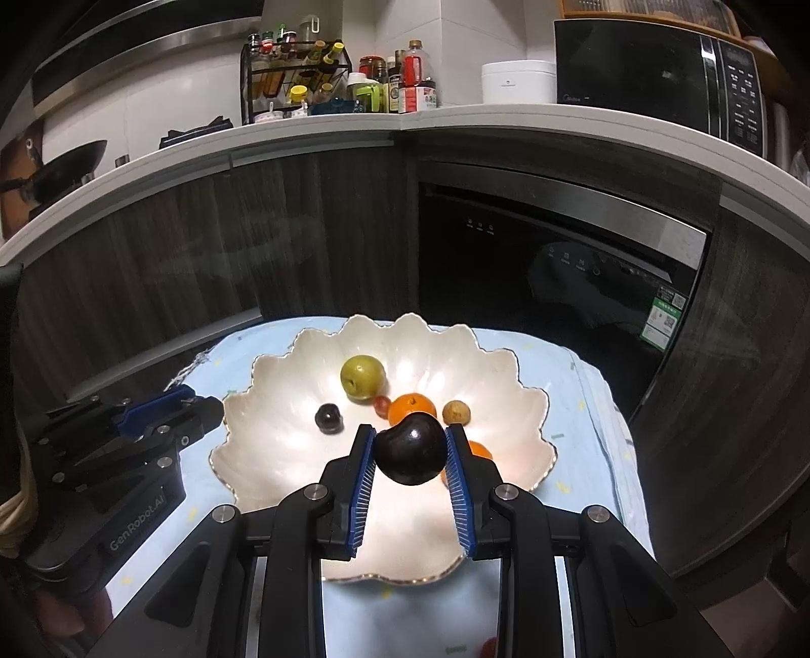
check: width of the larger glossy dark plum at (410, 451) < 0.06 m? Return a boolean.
True
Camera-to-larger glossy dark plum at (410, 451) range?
0.108 m.
